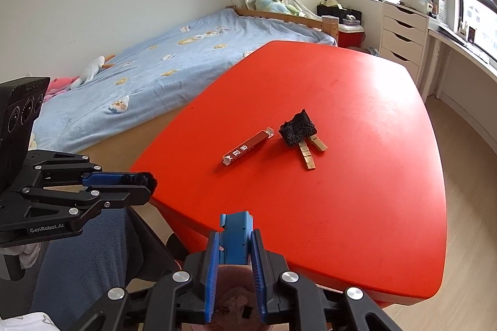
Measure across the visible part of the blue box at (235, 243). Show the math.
Real size: about 3.1 cm
Endpoints: (235, 265), (236, 212)
Size in pixels = sqrt((236 - 235)^2 + (265 - 212)^2) = 53 px
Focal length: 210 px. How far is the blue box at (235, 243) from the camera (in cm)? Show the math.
Distance = focal length * real size / size in pixels = 210 * 3.1 / 53 = 12.3 cm
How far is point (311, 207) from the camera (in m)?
0.250
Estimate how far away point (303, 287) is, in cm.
7.1
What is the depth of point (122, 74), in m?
0.976
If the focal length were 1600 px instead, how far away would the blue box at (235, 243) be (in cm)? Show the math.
Distance = focal length * real size / size in pixels = 1600 * 3.1 / 53 = 93.6 cm
